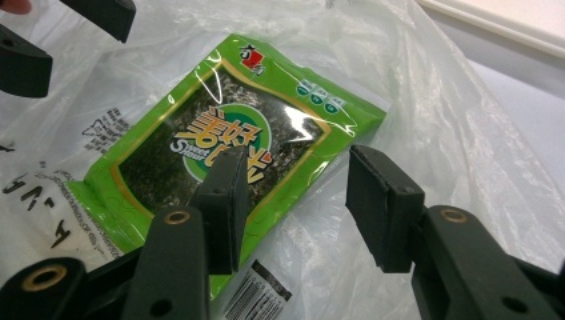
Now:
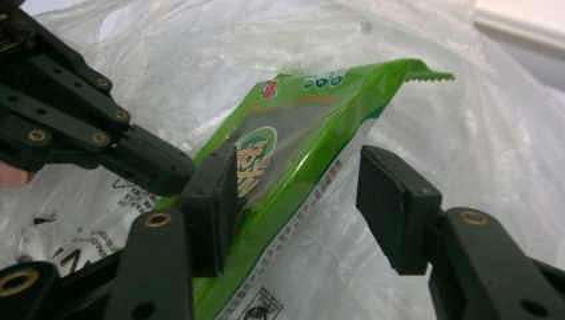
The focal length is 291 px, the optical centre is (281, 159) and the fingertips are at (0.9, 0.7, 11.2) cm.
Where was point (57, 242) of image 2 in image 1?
[15, 172]
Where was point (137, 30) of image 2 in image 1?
out of view
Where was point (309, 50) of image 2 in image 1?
[278, 20]
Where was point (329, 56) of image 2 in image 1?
[296, 28]
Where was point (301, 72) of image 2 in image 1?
[270, 40]
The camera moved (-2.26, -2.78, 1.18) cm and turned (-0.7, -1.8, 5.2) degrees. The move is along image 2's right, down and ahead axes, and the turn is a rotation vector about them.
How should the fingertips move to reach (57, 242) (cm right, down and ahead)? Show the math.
Match in image 1: (15, 172)
Lens distortion: small
Without the rotation = (15, 172) rotated by (0.7, 1.8, -5.2) degrees = (34, 191)
Shift in y = 191 - 242 = -51 px
Pixels from centre = 191 - 159 = 32 px
Depth = (focal length * move down - pixels from centre * move ahead) / shift = (291 * (-2.78) - 32 * 1.18) / (-51) = (-808.98 - 37.76) / (-51) = -846.74 / (-51) = 16.6 cm
Right of the camera = (x - centre x) * depth / focal length = (57 - 281) * 16.6 / 291 = -12.8 cm
Down from the camera = (y - centre y) * depth / focal length = (242 - 159) * 16.6 / 291 = 4.7 cm
From the fingertips = (right, down, depth) - fingertips = (-12.8, 4.7, 16.6) - (0.9, 0.7, 11.2) = (-13.7, 4.0, 5.4) cm
Between the fingers? no
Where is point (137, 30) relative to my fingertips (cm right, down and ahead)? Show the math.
Match in image 1: out of view, so can't triangulate
Depth ≈ 19.5 cm
Right of the camera ≈ -9.8 cm
Down from the camera ≈ -8.8 cm
From the fingertips = (right, down, depth) - fingertips = (-9.8, -8.8, 19.5) - (0.9, 0.7, 11.2) = (-10.7, -9.5, 8.3) cm
Between the fingers? no
